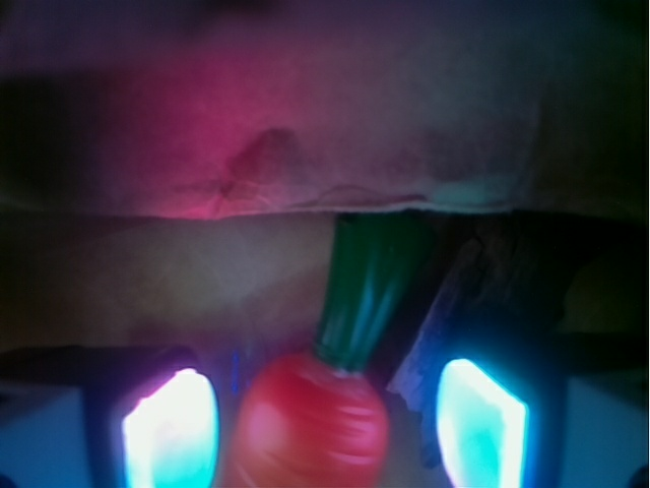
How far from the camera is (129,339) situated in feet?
0.319
